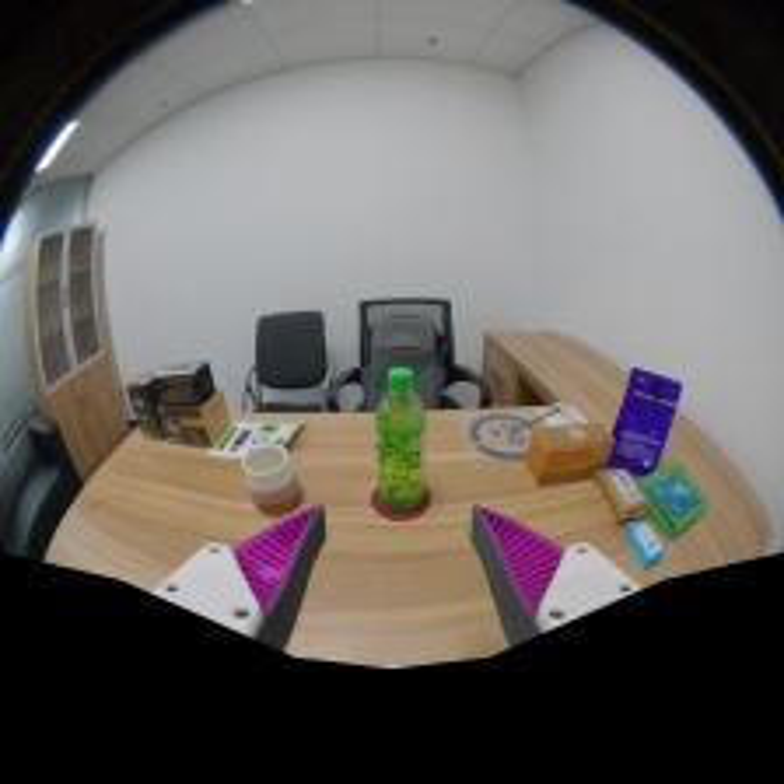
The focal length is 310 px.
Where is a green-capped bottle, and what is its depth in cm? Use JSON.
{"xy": [400, 421], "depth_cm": 36.9}
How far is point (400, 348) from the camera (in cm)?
123.2
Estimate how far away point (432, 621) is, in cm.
25.9
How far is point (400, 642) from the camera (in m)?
0.235
